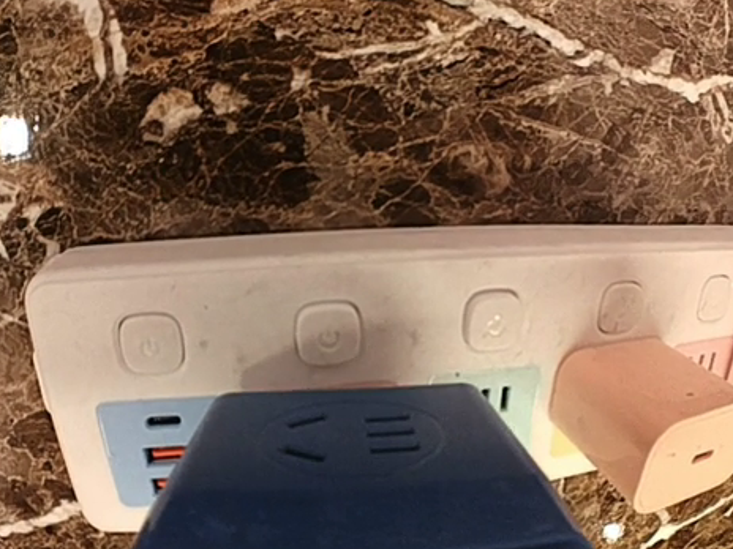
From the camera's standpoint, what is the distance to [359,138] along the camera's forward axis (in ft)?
0.473

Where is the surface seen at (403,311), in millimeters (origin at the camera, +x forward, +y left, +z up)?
(128, -9, -9)

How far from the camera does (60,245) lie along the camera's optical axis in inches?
5.29

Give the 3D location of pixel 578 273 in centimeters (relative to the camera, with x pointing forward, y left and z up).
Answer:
(13.6, -5.6, 0.1)

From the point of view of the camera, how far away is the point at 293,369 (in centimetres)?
12.6

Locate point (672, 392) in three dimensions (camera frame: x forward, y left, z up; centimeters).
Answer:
(11.7, -7.5, -2.8)

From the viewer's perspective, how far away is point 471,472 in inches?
2.88

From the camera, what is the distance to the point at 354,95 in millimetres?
140

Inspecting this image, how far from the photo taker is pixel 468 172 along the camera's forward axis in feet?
0.503

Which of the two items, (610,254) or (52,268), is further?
(610,254)

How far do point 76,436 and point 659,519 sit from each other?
26.1 cm

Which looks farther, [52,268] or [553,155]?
[553,155]

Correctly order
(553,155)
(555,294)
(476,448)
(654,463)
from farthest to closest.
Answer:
(553,155), (555,294), (654,463), (476,448)

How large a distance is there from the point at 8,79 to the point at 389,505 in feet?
0.457

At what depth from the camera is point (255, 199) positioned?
0.470 feet

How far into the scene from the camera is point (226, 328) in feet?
0.393

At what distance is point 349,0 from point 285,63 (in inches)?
0.97

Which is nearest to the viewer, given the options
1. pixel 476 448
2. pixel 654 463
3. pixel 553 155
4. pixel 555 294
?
pixel 476 448

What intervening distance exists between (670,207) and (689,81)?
0.152 feet

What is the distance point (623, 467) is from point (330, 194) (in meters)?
0.103

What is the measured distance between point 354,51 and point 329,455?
104 millimetres

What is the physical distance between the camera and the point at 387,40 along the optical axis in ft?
0.451
